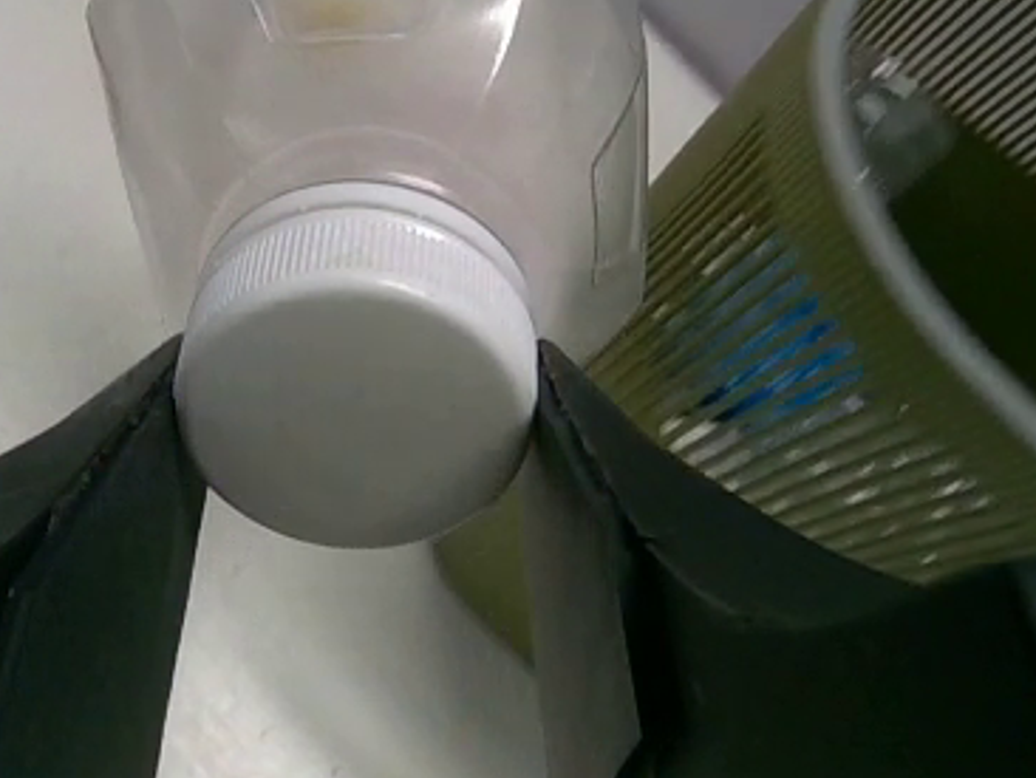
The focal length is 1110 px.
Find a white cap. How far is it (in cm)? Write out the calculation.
Position in the image: (358, 366)
Edges: (355, 185), (355, 544)
Size in pixels = 544 - 185 = 359 px
Real size: about 3.9 cm
Depth = focal length * real size / size in pixels = 1110 * 3.9 / 359 = 12.1 cm
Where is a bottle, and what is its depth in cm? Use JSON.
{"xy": [369, 32], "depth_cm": 13.3}
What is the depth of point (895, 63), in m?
0.415
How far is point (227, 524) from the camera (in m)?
0.457
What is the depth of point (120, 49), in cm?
15.1
